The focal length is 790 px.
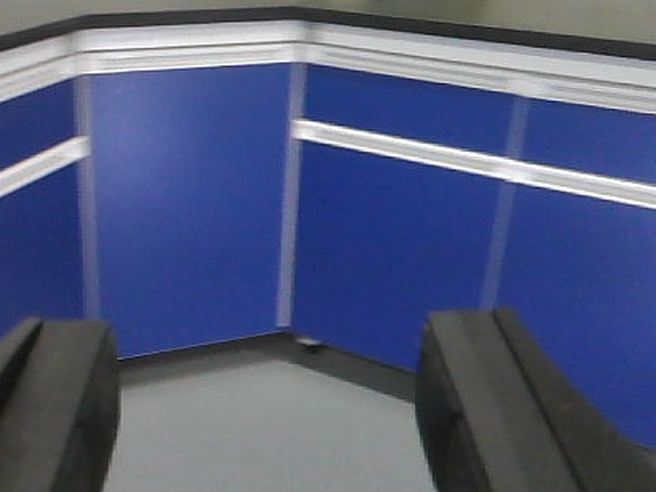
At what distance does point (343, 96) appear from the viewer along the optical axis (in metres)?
1.401

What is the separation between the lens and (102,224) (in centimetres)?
142.3

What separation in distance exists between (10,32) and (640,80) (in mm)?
934

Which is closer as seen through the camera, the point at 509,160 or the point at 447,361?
the point at 447,361

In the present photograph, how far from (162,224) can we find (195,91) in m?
0.266

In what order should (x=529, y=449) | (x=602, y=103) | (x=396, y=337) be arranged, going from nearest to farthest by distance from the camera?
(x=529, y=449) → (x=602, y=103) → (x=396, y=337)

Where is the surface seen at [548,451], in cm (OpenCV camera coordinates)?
(2.4, 2.3, 9.3)

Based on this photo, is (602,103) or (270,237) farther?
(270,237)

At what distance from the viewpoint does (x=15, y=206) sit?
4.017 ft

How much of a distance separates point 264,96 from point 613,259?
25.77 inches

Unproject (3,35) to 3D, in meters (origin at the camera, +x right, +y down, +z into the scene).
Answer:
(-0.469, -0.302, 1.090)

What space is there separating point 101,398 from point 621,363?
1404mm

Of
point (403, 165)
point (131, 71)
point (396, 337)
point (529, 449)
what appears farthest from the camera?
point (396, 337)

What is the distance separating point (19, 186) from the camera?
1.220 meters

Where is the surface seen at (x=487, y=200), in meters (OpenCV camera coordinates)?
(0.272, -0.079, 1.374)

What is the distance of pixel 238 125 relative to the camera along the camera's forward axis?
1434 millimetres

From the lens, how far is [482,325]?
0.120 metres

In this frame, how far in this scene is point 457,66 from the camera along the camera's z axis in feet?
4.234

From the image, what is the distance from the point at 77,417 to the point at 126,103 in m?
1.305

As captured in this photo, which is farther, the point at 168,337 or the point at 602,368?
the point at 168,337

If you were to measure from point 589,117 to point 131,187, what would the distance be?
0.787m

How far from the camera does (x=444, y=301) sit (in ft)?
4.873

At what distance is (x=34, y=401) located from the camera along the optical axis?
10.1 cm
